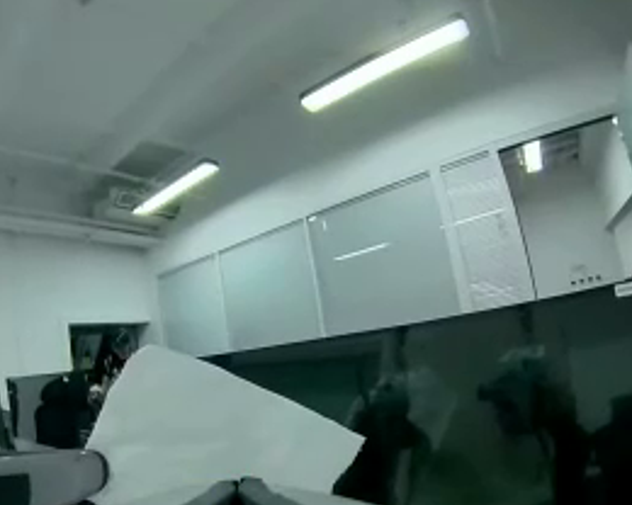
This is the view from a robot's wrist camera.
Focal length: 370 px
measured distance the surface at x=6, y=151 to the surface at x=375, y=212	3.3 metres
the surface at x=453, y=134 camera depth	2.8 metres
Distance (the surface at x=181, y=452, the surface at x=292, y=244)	3.3 metres
